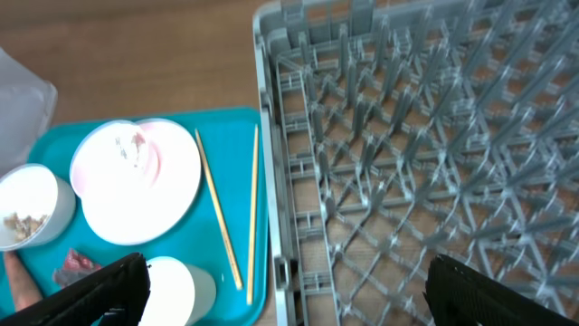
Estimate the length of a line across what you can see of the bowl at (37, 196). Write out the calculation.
Real size ≈ 11.9 cm
Edges: (37, 165), (37, 244)
Apparent size = 244 − 165 = 79 px
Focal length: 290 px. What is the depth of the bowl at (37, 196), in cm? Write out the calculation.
Depth = focal length × real size ÷ apparent size = 290 × 11.9 ÷ 79 = 43.7 cm
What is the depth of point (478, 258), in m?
0.321
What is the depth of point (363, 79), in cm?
41.7
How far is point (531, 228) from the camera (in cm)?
31.0
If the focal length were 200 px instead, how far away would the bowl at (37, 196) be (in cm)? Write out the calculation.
Depth = focal length × real size ÷ apparent size = 200 × 11.9 ÷ 79 = 30.1 cm
